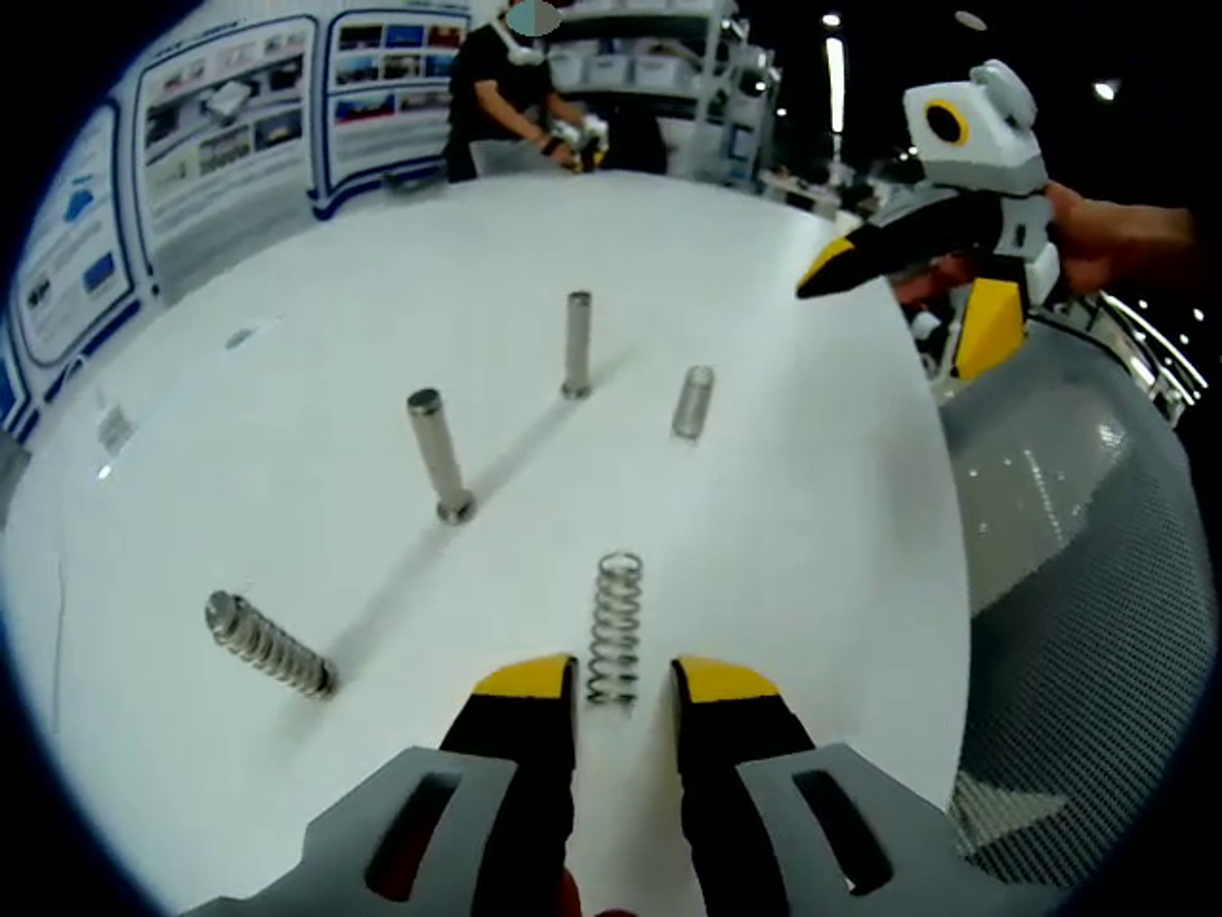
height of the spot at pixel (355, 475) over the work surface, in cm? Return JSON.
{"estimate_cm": 0.0}
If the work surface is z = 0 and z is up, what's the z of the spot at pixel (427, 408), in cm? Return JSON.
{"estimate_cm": 5.6}
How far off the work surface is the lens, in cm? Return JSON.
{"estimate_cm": 13.2}
